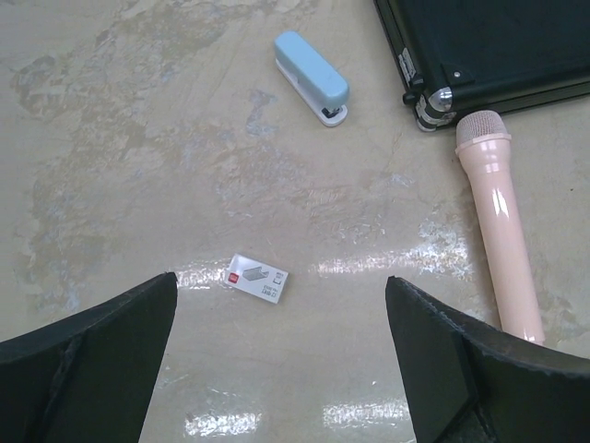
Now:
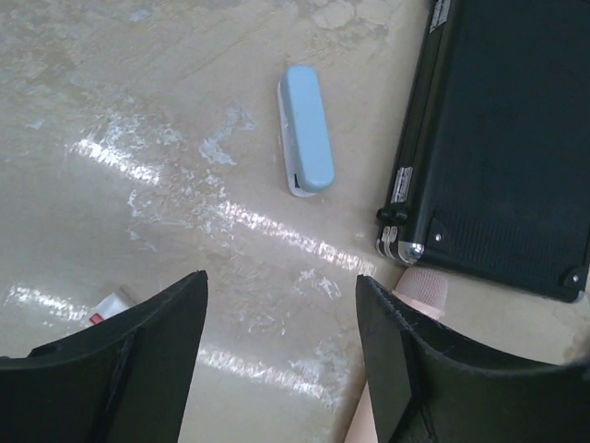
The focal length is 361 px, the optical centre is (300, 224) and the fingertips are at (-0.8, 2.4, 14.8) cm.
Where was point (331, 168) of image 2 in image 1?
[342, 80]
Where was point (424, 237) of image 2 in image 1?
[445, 81]
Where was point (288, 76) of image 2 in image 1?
[277, 44]
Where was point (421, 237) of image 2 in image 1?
[443, 82]
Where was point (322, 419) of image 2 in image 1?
[463, 290]
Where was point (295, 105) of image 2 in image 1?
[292, 58]
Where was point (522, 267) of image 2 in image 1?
[557, 58]
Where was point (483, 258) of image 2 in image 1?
[512, 71]
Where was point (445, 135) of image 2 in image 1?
[414, 4]
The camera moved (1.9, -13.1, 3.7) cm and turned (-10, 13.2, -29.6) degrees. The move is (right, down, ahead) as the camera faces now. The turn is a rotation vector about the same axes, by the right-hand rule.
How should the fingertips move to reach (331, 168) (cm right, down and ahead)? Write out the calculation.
Same point in image 1: (342, 80)
Lens distortion: small
Without the rotation = (342, 80) rotated by (10, -13.2, 29.6) degrees = (348, 30)
Parallax in y = 30 - 168 = -138 px
Pixels from centre = 30 - 224 = -194 px
Depth = (focal length * move down - pixels from centre * move ahead) / parallax = (361 * (-13.1) - (-194) * 3.7) / (-138) = (-4729.1 - (-717.8)) / (-138) = -4011.3 / (-138) = 29.1 cm
Right of the camera = (x - centre x) * depth / focal length = (331 - 300) * 29.1 / 361 = 2.5 cm
Down from the camera = (y - centre y) * depth / focal length = (168 - 224) * 29.1 / 361 = -4.5 cm
From the fingertips = (right, down, depth) - fingertips = (2.5, -4.5, 29.1) - (-0.8, 2.4, 14.8) = (3.3, -6.9, 14.3) cm
Between the fingers? no
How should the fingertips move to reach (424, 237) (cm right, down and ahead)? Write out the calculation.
Same point in image 1: (445, 81)
Lens distortion: small
Without the rotation = (445, 81) rotated by (10, -13.2, 29.6) degrees = (429, 92)
Parallax in y = 92 - 237 = -145 px
Pixels from centre = 92 - 224 = -132 px
Depth = (focal length * move down - pixels from centre * move ahead) / parallax = (361 * (-13.1) - (-132) * 3.7) / (-145) = (-4729.1 - (-488.4)) / (-145) = -4240.7 / (-145) = 29.2 cm
Right of the camera = (x - centre x) * depth / focal length = (424 - 300) * 29.2 / 361 = 10.0 cm
Down from the camera = (y - centre y) * depth / focal length = (237 - 224) * 29.2 / 361 = 1.1 cm
From the fingertips = (right, down, depth) - fingertips = (10.0, 1.1, 29.2) - (-0.8, 2.4, 14.8) = (10.8, -1.3, 14.4) cm
Between the fingers? no
